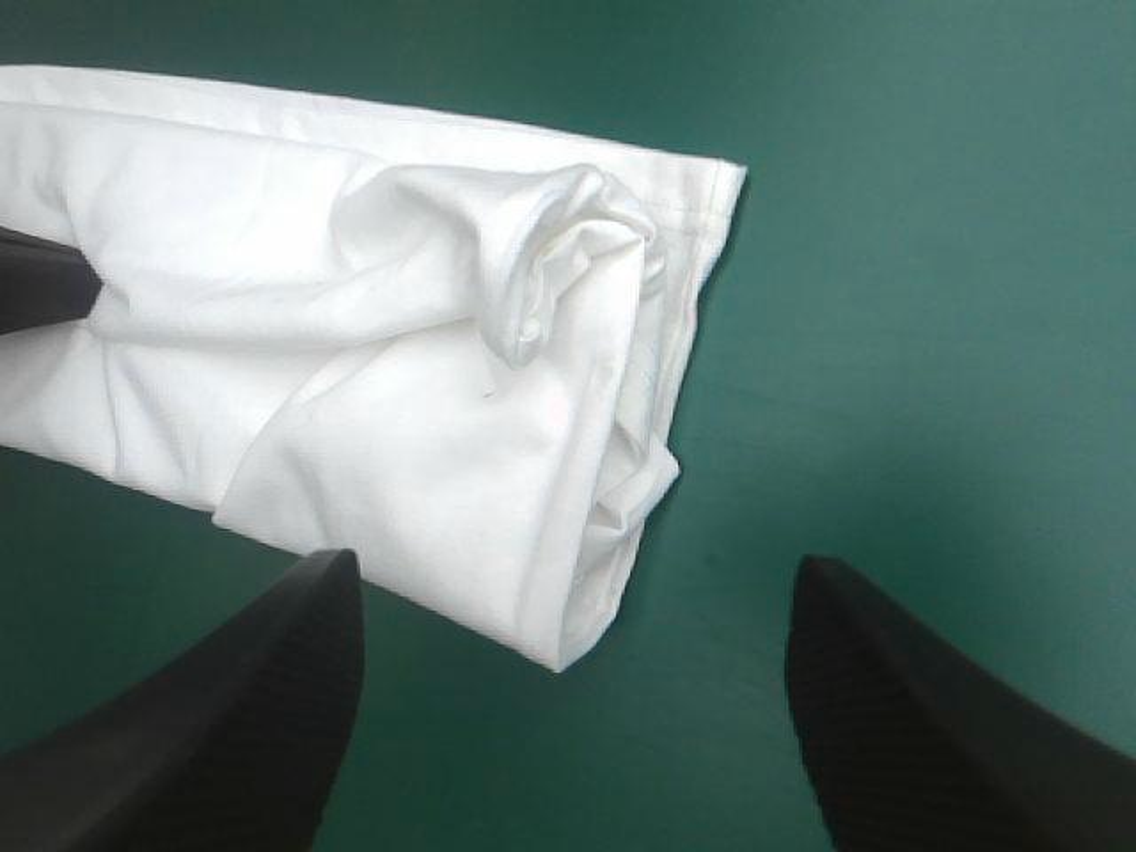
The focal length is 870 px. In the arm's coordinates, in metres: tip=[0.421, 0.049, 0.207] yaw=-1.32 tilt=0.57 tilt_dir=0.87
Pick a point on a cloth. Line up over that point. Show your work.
Cloth: at (387, 332)
Spot straight below the gripper: (727, 547)
Error right in the image ≈ -0.095 m
Error up in the image ≈ 0.059 m
Image right, in the arm's axes = (cos(yaw), sin(yaw)) = (cos(-1.32), sin(-1.32)) = (0.248, -0.969)
Image up, in the arm's axes = (-sin(yaw), cos(yaw)) = (0.969, 0.248)
Move = error right × image right + error up × image up = -0.095 × (0.248, -0.969) + 0.059 × (0.969, 0.248) = (0.034, 0.107) m
New position = tip + move = (0.421, 0.049) + (0.034, 0.107) = (0.455, 0.156) m
Distance to move = √(0.034² + 0.107²) = 0.112 m
Lined up before the move (within 0.02 m)? 0.112 ≥ 0.02, so no
